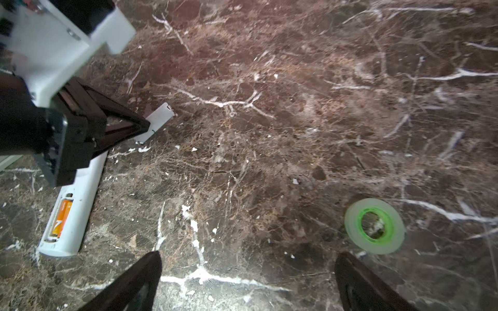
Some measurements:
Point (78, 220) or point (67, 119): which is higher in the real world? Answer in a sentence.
It's point (67, 119).
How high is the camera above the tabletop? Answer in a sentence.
The camera is at 22.0 cm.
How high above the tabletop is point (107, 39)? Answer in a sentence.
Its height is 14.2 cm.
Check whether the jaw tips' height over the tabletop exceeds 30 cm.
no
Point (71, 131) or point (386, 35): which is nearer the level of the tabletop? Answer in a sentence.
Point (386, 35) is lower.
